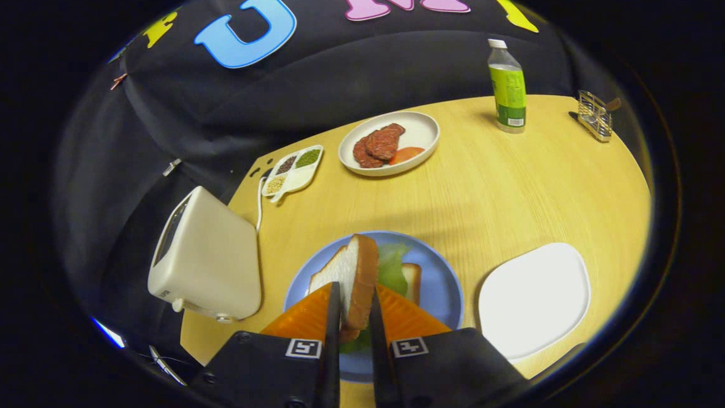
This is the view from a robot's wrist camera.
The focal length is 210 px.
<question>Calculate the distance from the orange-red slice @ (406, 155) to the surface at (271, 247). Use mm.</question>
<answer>298 mm</answer>
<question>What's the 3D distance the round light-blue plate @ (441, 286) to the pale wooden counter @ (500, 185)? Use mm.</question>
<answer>177 mm</answer>
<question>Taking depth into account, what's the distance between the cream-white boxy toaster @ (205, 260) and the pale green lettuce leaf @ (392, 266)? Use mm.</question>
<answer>227 mm</answer>
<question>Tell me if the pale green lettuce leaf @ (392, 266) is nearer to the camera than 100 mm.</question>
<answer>no</answer>
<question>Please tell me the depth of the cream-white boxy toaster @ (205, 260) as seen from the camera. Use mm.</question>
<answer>193 mm</answer>
